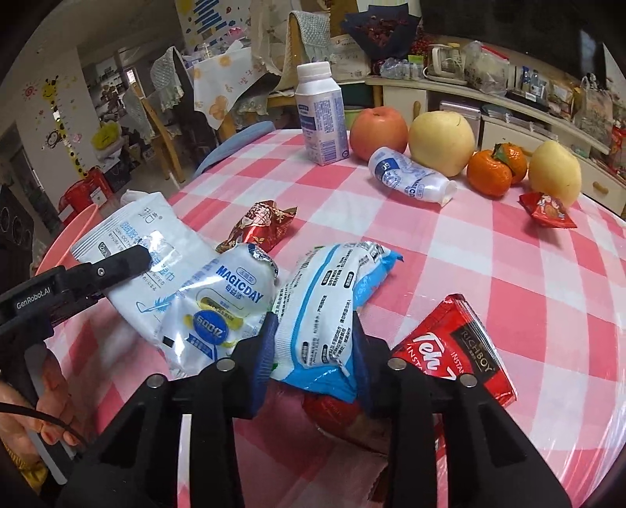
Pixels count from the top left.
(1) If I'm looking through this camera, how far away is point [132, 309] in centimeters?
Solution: 12.2
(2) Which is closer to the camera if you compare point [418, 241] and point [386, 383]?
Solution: point [386, 383]
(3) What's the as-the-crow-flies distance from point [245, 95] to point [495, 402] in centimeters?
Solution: 156.8
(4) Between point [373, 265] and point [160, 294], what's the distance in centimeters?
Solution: 13.7
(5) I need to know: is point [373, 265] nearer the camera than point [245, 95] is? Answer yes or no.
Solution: yes
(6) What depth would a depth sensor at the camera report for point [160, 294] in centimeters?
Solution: 13.6
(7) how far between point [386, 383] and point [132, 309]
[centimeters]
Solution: 15.3
